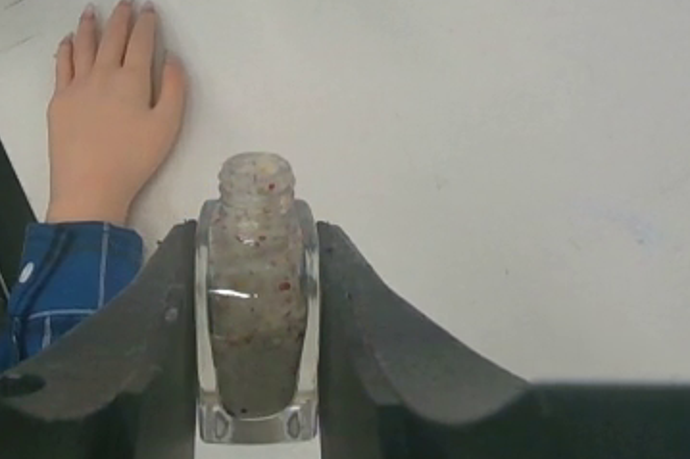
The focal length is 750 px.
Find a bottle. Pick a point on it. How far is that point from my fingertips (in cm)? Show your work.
Where the fingertips would meet: at (260, 242), depth ≈ 14.9 cm
Bottle: at (258, 279), depth ≈ 11.8 cm
Forward = object depth - fingertip depth = 11.8 - 14.9 = -3.1 cm
Right of the fingertips ≈ 0.0 cm
Down from the fingertips ≈ 0.2 cm
Total distance = √(forward² + right² + down²) = √((-3.1)² + 0.0² + 0.2²) = 3.1 cm
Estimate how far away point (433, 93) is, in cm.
50.1
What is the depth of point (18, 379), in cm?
7.5
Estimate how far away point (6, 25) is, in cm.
57.4
